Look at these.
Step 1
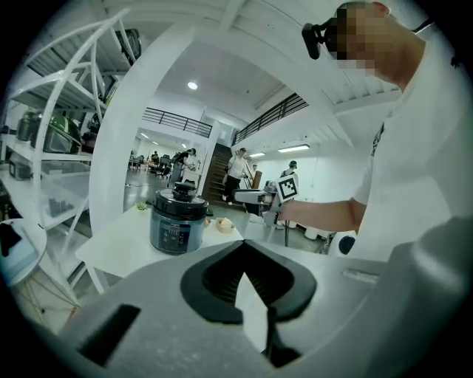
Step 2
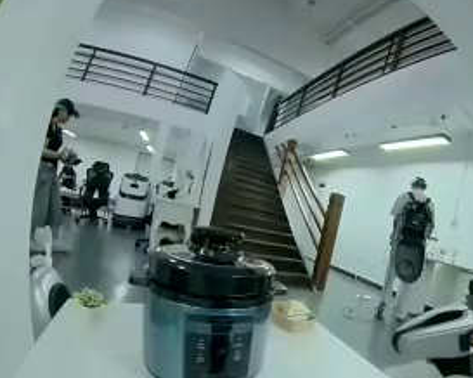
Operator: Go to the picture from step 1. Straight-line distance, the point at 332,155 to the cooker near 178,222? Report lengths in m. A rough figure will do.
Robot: Approximately 3.5 meters.
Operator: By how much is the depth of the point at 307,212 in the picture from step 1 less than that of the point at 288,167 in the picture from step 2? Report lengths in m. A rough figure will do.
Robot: 4.6 meters.
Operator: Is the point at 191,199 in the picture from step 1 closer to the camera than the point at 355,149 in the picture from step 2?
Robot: Yes.
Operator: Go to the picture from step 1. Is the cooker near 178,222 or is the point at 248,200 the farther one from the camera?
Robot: The cooker near 178,222.
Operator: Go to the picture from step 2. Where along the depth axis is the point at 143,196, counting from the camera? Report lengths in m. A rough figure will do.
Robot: Approximately 5.1 meters.
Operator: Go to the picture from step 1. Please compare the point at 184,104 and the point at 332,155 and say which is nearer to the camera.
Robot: The point at 332,155.
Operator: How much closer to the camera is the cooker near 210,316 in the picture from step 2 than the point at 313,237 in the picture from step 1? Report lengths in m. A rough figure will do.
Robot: 1.7 meters.
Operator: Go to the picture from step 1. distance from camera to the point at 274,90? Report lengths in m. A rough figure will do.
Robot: Approximately 4.3 meters.
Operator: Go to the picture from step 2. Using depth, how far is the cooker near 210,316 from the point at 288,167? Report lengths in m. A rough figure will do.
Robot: Approximately 4.7 meters.
